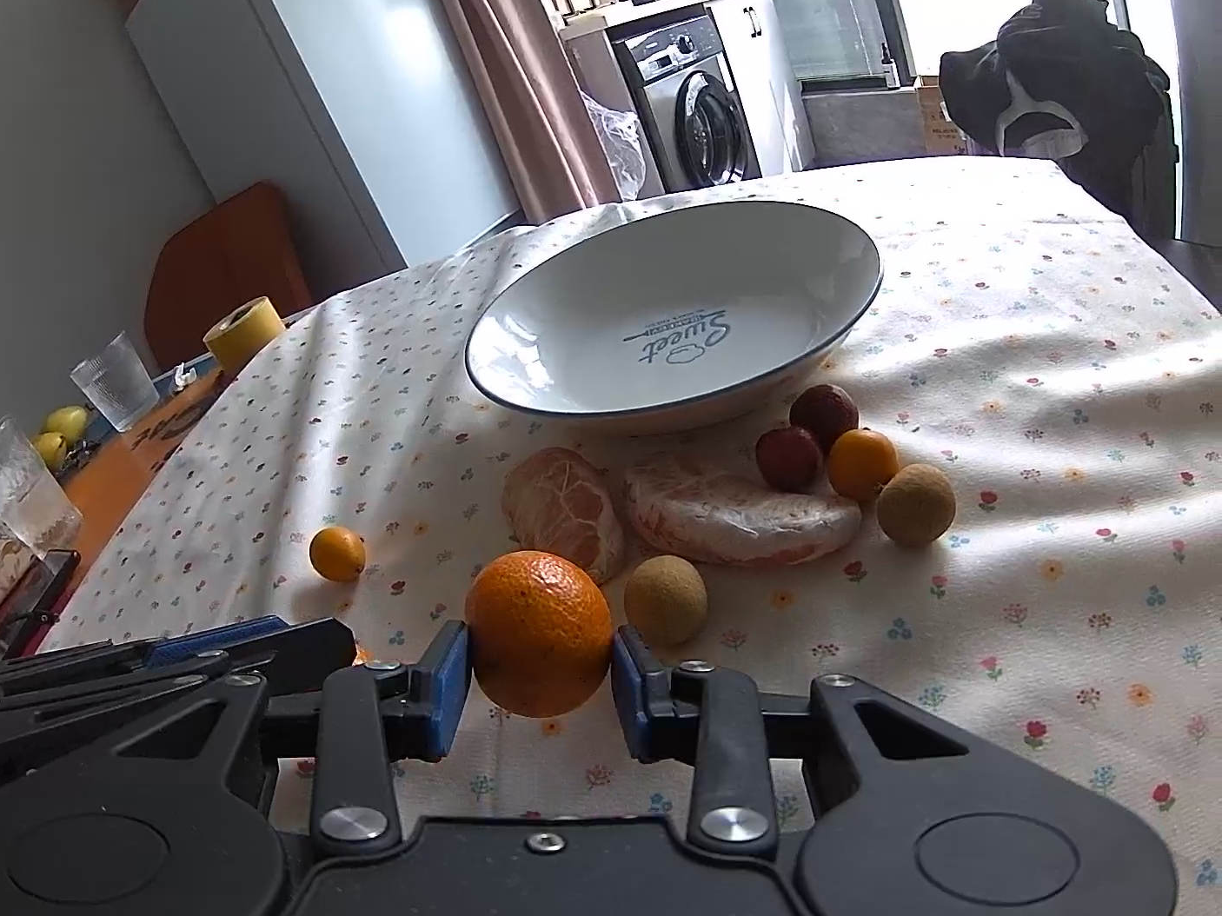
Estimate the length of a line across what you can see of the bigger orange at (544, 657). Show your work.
Real size ≈ 3.7 cm
Endpoints: (526, 551), (555, 716)
Size in the image = sqrt((555 - 526)^2 + (716 - 551)^2) = 168 px
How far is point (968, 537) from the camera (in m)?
0.174
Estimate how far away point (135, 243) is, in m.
1.139
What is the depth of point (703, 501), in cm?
20.8
